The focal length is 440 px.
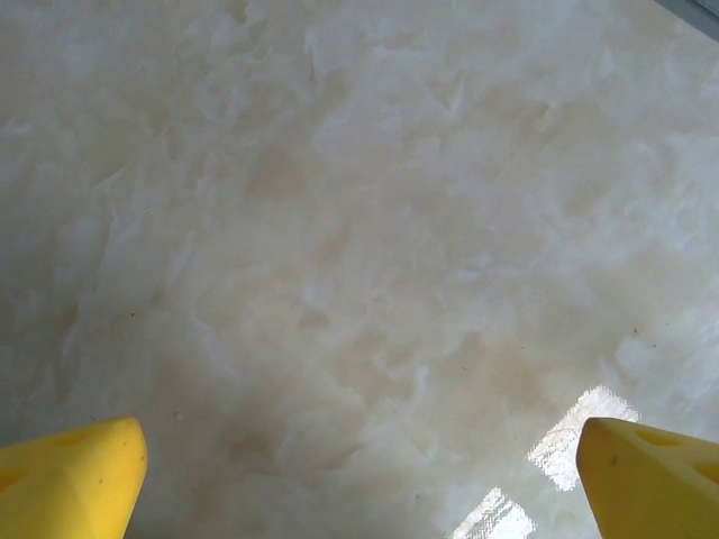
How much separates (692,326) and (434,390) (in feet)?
0.360

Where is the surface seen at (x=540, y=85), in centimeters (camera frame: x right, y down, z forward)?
(8.1, -8.4, 19.6)

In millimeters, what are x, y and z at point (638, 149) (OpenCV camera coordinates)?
(120, -54, 188)

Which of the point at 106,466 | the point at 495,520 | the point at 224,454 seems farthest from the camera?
the point at 224,454

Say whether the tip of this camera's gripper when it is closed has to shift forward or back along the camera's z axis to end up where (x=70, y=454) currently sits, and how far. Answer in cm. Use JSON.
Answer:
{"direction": "back", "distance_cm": 2.0}

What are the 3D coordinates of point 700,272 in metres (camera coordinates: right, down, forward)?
(0.142, -0.001, 0.182)

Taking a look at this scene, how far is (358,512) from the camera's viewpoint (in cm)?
19.7

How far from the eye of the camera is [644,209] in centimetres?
18.6

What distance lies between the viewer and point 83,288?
0.225 meters

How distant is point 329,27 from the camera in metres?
0.213

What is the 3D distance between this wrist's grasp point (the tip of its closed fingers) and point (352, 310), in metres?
0.111

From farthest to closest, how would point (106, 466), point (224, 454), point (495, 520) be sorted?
point (224, 454)
point (495, 520)
point (106, 466)

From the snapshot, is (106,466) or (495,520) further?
(495,520)

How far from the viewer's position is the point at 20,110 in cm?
23.7

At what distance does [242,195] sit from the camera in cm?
21.4

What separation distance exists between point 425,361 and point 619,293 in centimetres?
8.7

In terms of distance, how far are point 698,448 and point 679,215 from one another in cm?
14.4

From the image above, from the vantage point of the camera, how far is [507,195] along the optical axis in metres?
0.195

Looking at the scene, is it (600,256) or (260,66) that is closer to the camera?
(600,256)

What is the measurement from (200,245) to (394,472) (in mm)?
140

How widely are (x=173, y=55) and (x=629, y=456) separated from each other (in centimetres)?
25.1

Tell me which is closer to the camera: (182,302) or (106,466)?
(106,466)

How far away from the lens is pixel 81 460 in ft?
0.243

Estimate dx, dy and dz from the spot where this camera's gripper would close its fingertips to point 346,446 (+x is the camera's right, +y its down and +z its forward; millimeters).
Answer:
(-7, 43, 106)

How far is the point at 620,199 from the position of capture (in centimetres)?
18.8

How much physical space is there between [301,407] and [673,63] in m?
0.222

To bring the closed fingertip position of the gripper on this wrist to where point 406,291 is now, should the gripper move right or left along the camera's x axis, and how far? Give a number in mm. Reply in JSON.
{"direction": "right", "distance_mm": 20}
